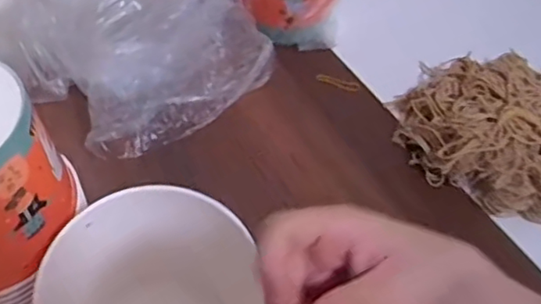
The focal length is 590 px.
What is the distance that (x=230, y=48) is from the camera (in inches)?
27.20

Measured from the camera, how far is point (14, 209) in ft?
1.391

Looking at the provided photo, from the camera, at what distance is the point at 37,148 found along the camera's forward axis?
1.439ft

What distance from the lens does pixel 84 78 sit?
666mm

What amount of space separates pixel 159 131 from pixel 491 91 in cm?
36.7

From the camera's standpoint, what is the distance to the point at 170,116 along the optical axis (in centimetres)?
65.8

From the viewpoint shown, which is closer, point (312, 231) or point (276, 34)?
point (312, 231)

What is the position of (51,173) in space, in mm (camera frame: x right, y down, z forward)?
(-177, 17, 458)

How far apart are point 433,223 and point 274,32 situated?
1.075 ft

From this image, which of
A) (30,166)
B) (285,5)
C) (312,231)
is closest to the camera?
(312,231)

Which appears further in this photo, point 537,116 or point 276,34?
point 276,34

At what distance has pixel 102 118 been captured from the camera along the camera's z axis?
2.082 ft

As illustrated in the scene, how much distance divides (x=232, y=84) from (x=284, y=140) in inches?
3.53

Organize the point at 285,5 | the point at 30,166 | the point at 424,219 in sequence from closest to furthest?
the point at 30,166 → the point at 424,219 → the point at 285,5

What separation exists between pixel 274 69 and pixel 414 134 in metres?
0.184

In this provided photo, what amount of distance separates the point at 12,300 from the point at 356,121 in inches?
16.93

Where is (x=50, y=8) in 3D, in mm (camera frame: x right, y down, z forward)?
(-250, -162, 631)

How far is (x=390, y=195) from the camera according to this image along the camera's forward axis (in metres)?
0.657

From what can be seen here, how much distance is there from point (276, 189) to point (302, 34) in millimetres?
243

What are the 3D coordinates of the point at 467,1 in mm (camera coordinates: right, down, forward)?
(316, -247, 986)

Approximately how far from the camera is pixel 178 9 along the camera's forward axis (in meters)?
0.684

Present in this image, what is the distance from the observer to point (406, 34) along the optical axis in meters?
1.105
